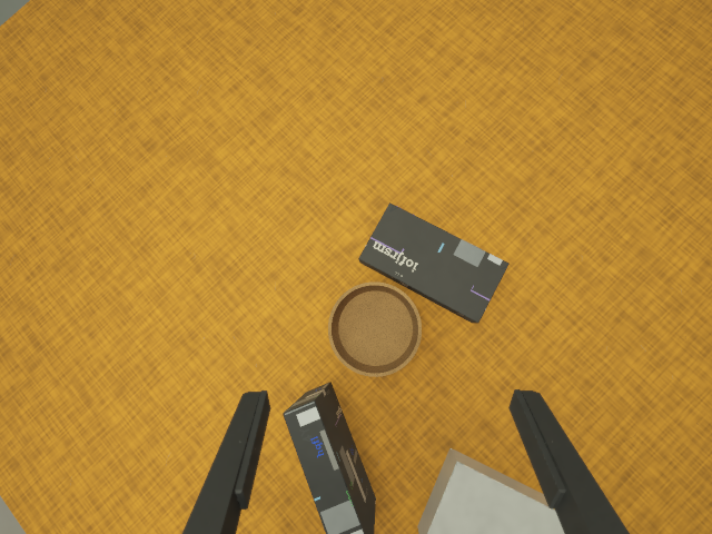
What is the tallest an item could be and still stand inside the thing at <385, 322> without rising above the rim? approximately 3.9 centimeters
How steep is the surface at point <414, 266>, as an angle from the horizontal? approximately 0 deg
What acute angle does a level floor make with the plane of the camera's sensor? approximately 9 deg
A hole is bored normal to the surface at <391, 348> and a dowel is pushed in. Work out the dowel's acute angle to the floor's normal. approximately 0 deg
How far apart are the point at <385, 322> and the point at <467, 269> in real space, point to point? approximately 10.7 centimeters
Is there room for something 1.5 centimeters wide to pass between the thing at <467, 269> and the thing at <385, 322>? no
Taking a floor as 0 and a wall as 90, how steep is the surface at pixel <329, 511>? approximately 0 deg
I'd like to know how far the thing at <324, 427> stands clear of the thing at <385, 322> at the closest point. approximately 3.0 centimeters
